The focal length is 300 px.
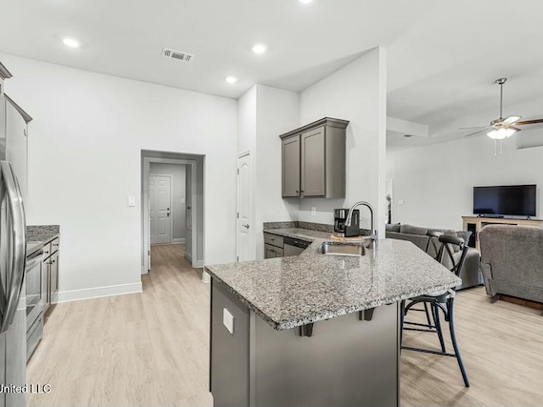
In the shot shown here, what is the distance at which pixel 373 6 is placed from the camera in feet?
8.64

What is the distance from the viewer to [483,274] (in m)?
3.91

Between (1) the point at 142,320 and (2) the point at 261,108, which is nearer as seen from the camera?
(1) the point at 142,320

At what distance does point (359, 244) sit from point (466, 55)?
2.73 m

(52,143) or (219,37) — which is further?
(52,143)

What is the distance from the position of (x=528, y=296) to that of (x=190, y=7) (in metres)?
4.78

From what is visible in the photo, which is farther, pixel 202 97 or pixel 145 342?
pixel 202 97

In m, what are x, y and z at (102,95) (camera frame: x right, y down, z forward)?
(-2.27, -1.45, 4.02)

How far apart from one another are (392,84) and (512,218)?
442 cm

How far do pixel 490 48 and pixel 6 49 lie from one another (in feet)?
17.8

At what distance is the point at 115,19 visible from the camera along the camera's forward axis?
284 cm

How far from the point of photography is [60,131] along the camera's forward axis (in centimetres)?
378

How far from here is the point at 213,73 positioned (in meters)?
4.03

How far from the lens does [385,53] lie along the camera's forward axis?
3352mm

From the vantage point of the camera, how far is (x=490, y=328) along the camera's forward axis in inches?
117

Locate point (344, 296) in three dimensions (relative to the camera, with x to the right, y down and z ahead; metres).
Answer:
(0.29, 0.37, 1.19)

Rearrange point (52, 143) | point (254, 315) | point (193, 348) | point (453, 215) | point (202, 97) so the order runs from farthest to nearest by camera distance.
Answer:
point (453, 215) > point (202, 97) > point (52, 143) > point (193, 348) > point (254, 315)

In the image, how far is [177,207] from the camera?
27.8 ft

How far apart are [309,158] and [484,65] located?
2548 millimetres

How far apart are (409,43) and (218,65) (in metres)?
2.24

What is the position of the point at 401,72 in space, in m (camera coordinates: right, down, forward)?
(1.72, -1.74, 3.99)

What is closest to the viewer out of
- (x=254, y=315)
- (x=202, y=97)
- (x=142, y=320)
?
(x=254, y=315)

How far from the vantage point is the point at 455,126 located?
640 cm
